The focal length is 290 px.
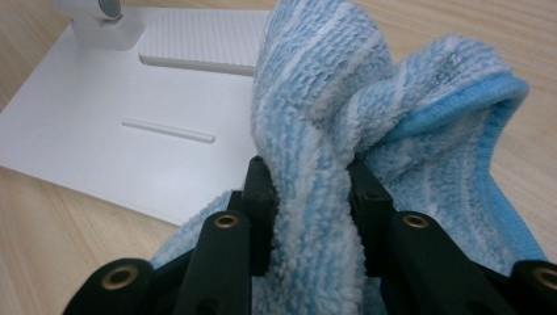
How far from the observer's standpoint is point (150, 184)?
14.2 centimetres

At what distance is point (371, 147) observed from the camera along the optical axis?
0.093 meters

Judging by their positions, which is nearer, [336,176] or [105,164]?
[336,176]

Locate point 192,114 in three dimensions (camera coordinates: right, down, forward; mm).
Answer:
(-46, -24, 155)

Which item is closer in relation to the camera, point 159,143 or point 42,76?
point 159,143

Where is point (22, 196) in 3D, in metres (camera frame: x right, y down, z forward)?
(-0.141, 0.021, 0.156)

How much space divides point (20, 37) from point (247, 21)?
7.99 inches

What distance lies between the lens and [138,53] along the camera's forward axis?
7.35 inches

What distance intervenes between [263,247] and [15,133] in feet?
0.654

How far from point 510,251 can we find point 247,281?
78 mm

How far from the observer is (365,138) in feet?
0.280

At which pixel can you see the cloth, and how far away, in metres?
(329,131), 0.084 metres

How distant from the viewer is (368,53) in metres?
0.084

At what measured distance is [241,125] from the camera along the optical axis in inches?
5.70

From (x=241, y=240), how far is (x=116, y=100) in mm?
152

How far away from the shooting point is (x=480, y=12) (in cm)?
14.7

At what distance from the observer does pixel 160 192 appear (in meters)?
0.139
